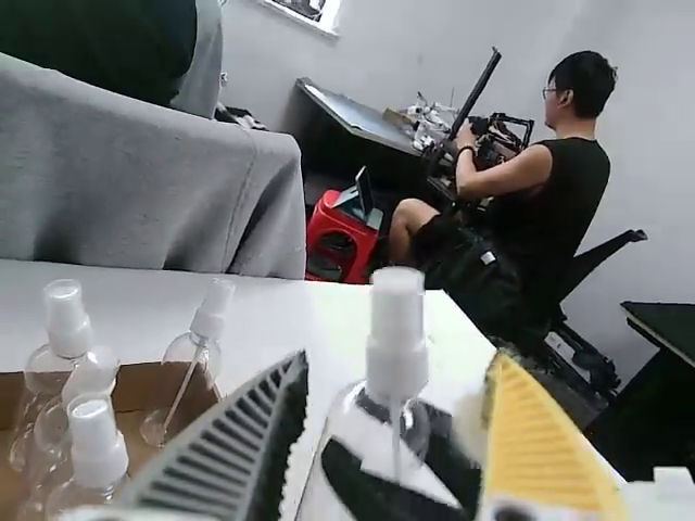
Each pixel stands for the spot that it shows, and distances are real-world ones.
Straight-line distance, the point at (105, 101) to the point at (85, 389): 29.6 cm.
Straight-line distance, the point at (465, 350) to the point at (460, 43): 240.8 cm.
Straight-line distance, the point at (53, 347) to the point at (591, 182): 140.9 cm.
